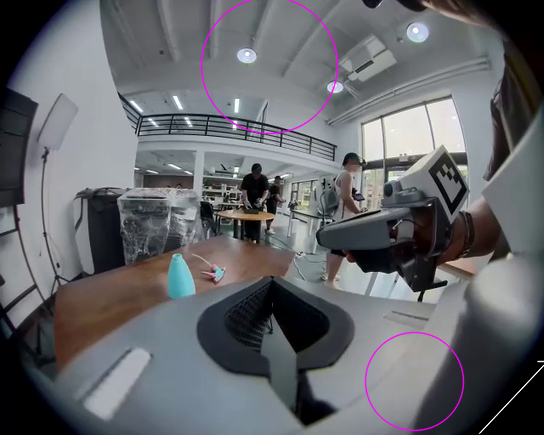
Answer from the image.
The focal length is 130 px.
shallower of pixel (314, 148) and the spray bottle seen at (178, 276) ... The spray bottle seen at (178, 276)
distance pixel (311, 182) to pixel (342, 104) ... 365 centimeters
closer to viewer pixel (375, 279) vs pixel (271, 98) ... Pixel (375, 279)
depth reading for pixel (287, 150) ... 403 centimeters
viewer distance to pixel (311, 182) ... 565 centimeters
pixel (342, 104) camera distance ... 382 centimeters
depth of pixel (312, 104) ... 409 centimeters
